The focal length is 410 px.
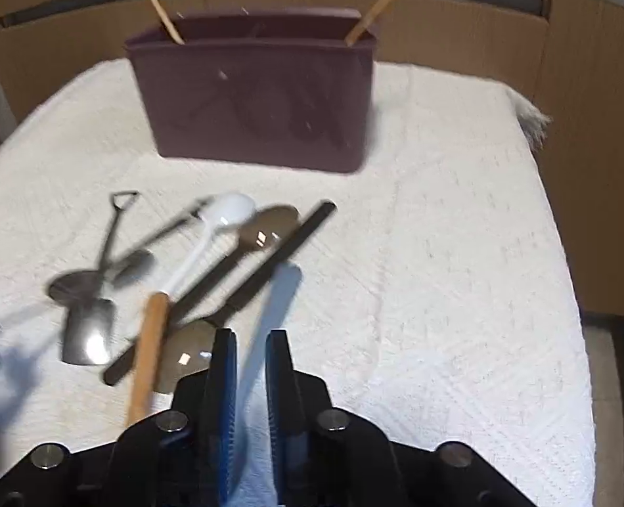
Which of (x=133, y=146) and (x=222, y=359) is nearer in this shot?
(x=222, y=359)

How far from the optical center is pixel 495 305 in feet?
0.738

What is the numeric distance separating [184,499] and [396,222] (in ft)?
0.758

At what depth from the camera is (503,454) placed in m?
0.166

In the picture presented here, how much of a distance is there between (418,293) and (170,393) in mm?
147

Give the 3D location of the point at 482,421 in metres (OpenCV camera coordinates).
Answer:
(0.088, 0.083, 0.178)

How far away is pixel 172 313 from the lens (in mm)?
219

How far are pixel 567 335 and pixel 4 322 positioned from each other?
35.7 centimetres

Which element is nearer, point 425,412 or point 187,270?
point 425,412

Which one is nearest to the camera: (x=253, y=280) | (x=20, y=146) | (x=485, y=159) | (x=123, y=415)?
(x=123, y=415)

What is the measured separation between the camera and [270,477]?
0.532ft

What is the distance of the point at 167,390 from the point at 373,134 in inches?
10.52

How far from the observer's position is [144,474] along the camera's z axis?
59 mm

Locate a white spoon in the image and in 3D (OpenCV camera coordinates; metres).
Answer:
(230,210), at (-0.055, -0.029, 0.269)

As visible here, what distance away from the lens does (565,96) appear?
430 millimetres

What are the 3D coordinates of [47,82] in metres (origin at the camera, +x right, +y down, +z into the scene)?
(-0.479, -0.319, 0.581)

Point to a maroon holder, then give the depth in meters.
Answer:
(257,100), 0.270 meters

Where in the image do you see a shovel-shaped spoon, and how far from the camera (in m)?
(92, 308), 0.220 m

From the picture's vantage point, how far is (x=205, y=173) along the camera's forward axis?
309 mm

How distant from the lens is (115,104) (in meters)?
0.402

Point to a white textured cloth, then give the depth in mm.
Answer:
(447, 250), 255 mm
